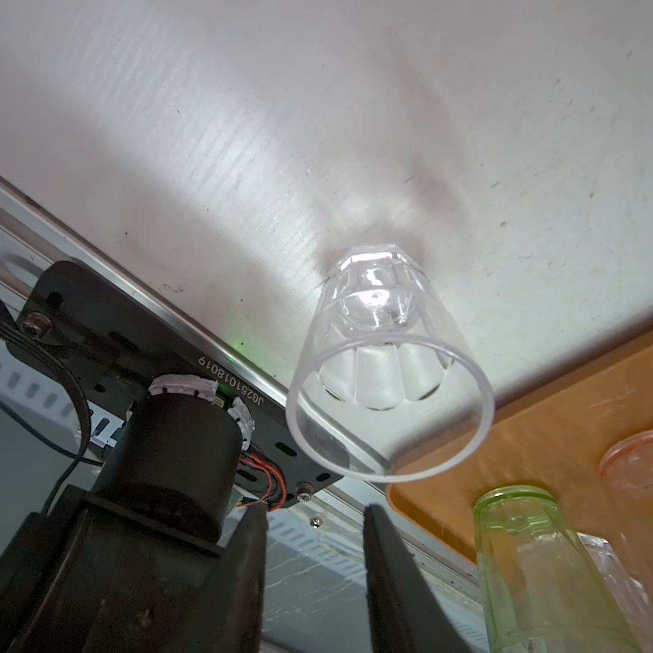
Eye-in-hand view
What's the sideways correction so the jaws line up with the pale green tumbler at pixel (552, 610)?
=> To line the gripper up with the pale green tumbler at pixel (552, 610), it needs to move 125 mm right.
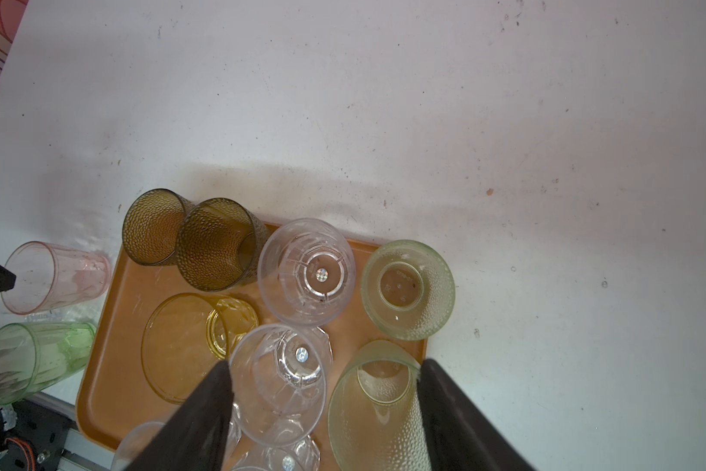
What's the sideways correction so the jaws line up with the orange tray at pixel (116, 403)?
=> To line the gripper up with the orange tray at pixel (116, 403), it needs to move 241 mm left.
